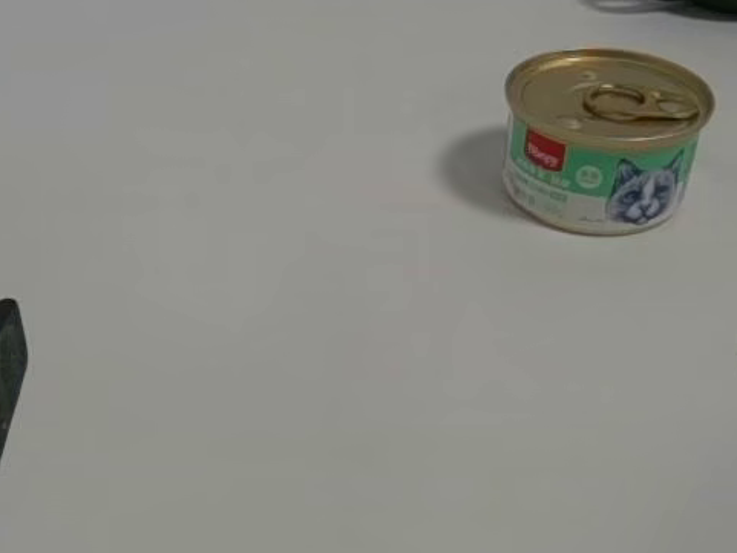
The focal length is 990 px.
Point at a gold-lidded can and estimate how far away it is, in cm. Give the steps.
Position in the image: (607, 103)
Opposite edges: (509, 138), (695, 144)
Span in the image = sqrt((695 - 509)^2 + (144 - 138)^2) = 186 px
True span: about 5.8 cm
Distance = focal length * true span / span in the image = 990 * 5.8 / 186 = 30.9 cm
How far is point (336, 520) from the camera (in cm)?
24.5
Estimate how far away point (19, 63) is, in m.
0.446
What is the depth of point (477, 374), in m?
0.283
